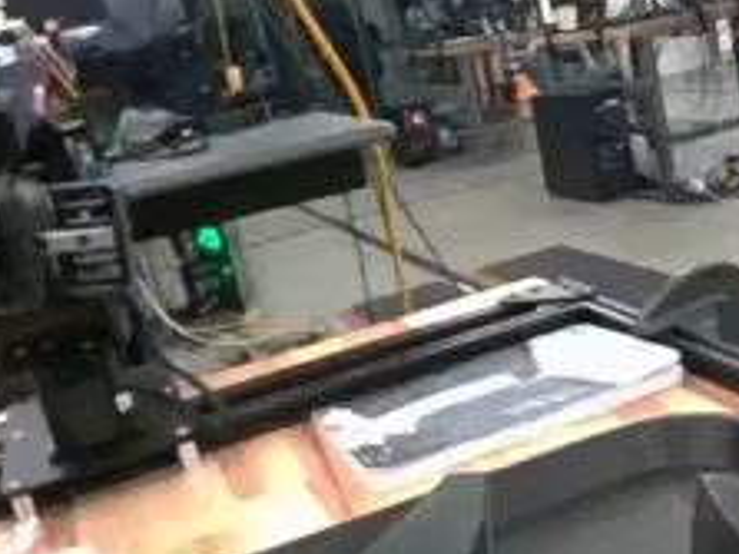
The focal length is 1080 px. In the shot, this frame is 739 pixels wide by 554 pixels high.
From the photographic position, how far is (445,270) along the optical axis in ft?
13.759

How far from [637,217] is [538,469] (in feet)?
14.428

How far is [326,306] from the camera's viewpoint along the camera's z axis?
4003 millimetres

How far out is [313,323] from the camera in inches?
151.29

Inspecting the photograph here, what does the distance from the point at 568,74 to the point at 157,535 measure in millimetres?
5049

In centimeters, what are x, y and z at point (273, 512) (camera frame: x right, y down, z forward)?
(-5.5, 13.8, 63.5)

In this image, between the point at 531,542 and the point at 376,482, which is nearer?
the point at 531,542

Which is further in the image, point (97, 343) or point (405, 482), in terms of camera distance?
point (97, 343)

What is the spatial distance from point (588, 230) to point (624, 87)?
0.764m

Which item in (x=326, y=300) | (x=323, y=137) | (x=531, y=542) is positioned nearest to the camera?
(x=531, y=542)

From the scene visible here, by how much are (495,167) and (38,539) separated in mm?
5661

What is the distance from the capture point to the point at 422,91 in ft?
19.141

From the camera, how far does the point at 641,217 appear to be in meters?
4.784

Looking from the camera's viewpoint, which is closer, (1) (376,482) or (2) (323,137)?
(1) (376,482)

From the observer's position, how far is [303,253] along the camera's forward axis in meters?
4.963

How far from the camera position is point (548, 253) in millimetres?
4517

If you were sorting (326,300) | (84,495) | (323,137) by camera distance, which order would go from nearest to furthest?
(84,495)
(323,137)
(326,300)

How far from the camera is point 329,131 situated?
4.126 feet

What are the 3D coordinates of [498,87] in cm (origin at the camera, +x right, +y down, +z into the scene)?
(71.8, -102.6, 589.4)

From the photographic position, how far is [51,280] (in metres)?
0.586

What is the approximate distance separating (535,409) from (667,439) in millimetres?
118

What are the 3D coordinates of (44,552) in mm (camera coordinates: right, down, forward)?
(-192, 165, 663)

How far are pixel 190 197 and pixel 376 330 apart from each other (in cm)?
35.4
